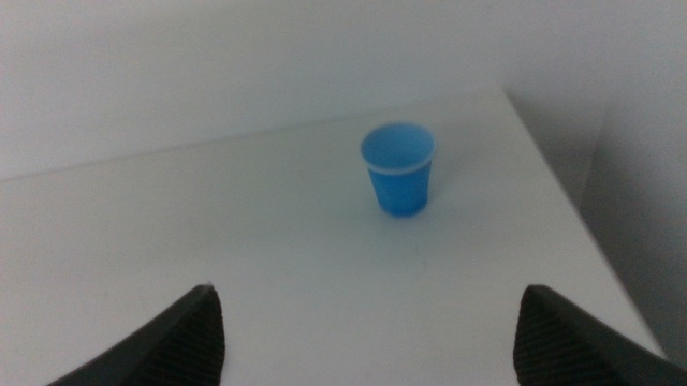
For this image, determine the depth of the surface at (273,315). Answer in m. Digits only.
0.424
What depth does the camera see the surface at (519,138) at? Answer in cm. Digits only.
53.5
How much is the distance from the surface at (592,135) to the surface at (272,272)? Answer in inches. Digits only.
19.3
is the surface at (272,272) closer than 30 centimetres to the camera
No
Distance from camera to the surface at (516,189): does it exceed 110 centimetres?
No
